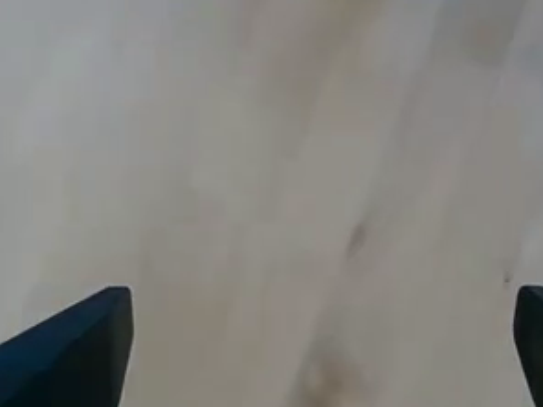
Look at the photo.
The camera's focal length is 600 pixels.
distance camera the spot at column 481, row 301
(Unit: millimetres)
It's 331 millimeters away.
camera to the spot at column 531, row 209 distance pls
(Unit: millimetres)
Estimated at 342 millimeters.
Depth reading at the spot at column 476, row 187 in millimetres?
I'd estimate 339 millimeters.
From where this photo was taken, how far away is the spot at column 239, row 275 in millimetres?
Approximately 315 millimeters.
the depth at the spot at column 492, row 63 in millimetres?
The depth is 351 millimeters.
